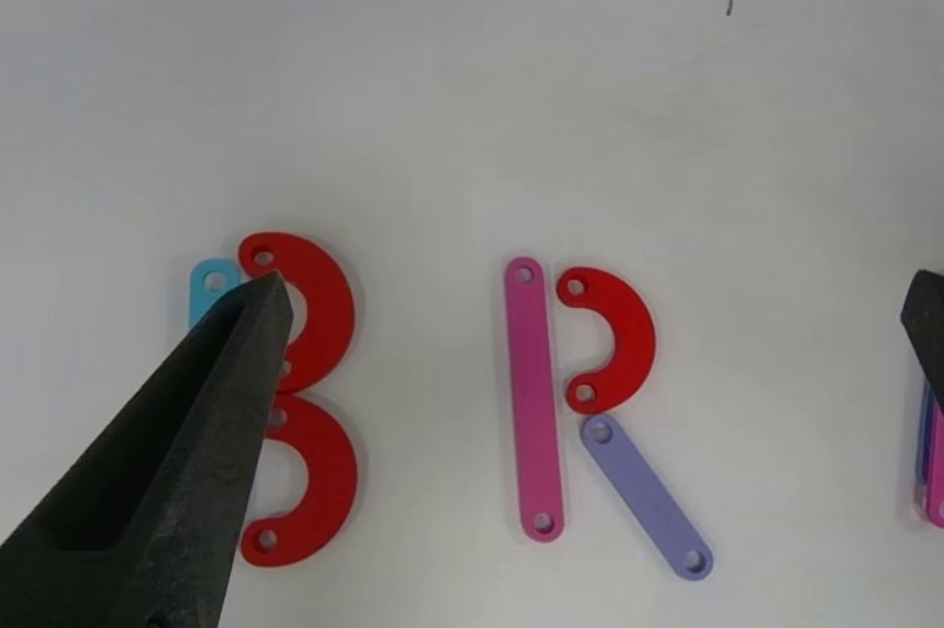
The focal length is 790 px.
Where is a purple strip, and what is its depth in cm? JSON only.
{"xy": [645, 495], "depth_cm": 35.8}
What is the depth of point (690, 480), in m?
0.366
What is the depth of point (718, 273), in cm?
39.0
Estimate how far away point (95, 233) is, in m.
0.345
